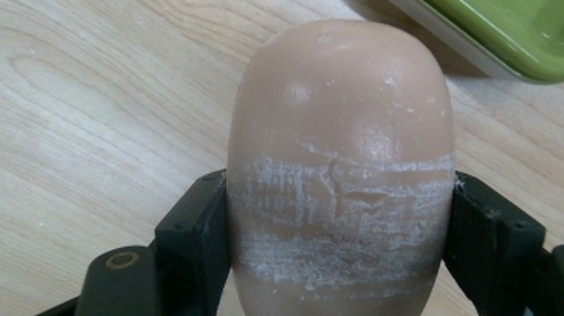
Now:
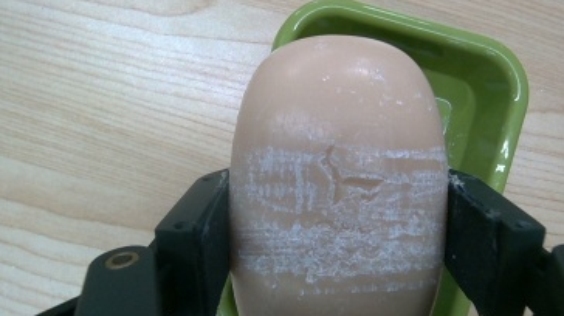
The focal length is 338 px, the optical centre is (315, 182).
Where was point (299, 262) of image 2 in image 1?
moved
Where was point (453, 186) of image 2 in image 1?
on the gripper
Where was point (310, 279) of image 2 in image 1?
moved
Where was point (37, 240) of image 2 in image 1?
out of view
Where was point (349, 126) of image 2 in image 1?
moved
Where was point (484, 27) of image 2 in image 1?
out of view
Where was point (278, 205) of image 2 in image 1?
moved
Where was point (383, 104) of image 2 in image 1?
moved
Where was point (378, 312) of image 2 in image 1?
moved
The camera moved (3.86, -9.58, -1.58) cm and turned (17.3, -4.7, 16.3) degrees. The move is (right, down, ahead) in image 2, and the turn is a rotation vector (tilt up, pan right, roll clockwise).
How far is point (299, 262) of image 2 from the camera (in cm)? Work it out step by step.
In image 1: it moved, so can't triangulate
Depth ≈ 7.2 cm
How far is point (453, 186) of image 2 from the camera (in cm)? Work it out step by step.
In image 1: it moves with the camera, so can't triangulate
Depth ≈ 8.6 cm
